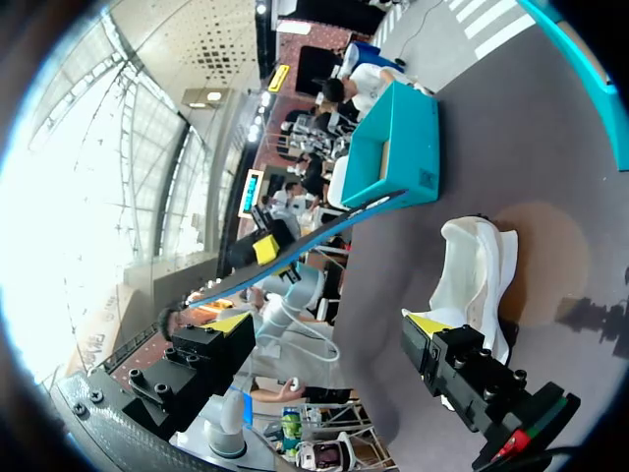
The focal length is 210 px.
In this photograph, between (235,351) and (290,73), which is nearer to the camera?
(235,351)

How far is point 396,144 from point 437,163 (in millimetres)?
117

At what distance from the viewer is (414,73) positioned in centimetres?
183.4

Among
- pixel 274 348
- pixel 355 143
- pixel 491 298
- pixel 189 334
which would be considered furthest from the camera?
pixel 274 348

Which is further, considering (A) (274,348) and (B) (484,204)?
(A) (274,348)

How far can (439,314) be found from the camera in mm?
178

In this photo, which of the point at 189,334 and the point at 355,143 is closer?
the point at 189,334

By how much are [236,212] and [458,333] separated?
25.022 feet

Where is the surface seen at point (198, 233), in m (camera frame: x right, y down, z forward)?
(-4.435, -0.289, 6.042)

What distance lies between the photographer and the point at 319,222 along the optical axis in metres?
2.72

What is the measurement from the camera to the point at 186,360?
5.6 cm

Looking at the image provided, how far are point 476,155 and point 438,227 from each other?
0.18 m

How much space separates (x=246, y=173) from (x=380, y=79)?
643.2 cm

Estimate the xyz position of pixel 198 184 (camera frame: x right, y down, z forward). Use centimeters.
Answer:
(-421.9, -186.4, 555.5)

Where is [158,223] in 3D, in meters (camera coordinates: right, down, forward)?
(-4.734, -0.511, 4.327)

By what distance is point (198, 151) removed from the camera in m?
5.20

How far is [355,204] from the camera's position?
676 millimetres

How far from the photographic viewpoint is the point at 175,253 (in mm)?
5108

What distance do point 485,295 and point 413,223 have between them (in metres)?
0.35

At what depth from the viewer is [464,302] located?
25.2cm

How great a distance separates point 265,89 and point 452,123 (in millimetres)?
6830

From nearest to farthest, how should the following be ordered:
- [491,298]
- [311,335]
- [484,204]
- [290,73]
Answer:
[491,298]
[484,204]
[311,335]
[290,73]

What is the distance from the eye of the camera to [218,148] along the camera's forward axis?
18.351ft
